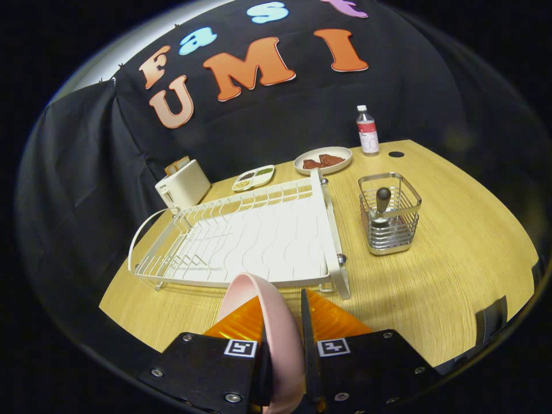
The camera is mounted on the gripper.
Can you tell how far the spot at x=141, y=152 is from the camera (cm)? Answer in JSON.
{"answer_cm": 85.4}
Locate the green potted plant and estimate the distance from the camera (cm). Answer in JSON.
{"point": null, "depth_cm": null}
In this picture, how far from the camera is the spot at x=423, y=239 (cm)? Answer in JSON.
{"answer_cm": 22.6}
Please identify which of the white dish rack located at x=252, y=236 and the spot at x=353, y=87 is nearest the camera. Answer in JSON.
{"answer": "white dish rack located at x=252, y=236"}
